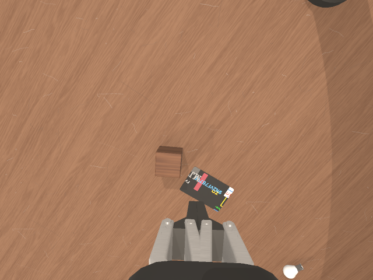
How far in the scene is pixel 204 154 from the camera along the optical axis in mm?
366

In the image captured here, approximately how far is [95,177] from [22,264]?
0.853 feet

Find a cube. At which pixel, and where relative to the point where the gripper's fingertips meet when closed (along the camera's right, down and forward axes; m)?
(168, 162), offset (-0.036, -0.026, 0.158)

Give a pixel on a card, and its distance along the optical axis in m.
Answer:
(206, 189), 0.379 m

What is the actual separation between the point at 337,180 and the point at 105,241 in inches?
17.82

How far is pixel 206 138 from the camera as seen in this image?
14.14 inches

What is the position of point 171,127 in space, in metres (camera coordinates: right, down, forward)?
(-0.026, -0.022, 0.356)

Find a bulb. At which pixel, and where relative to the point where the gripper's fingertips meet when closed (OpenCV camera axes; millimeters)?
[292,270], offset (194, 188, 224)

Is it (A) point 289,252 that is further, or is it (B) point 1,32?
(A) point 289,252

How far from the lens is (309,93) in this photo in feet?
1.109

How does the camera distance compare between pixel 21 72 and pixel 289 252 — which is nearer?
pixel 21 72

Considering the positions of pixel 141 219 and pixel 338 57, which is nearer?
pixel 338 57

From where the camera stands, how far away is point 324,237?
0.397 m

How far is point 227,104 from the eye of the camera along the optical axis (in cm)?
34.6

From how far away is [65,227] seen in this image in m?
0.406

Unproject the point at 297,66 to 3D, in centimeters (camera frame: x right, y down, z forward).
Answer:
(17.6, -11.7, 33.0)

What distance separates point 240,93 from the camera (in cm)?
34.1

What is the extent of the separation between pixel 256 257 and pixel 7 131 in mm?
521

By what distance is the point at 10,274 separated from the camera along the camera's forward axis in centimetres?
43.4

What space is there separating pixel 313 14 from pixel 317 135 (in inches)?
7.44
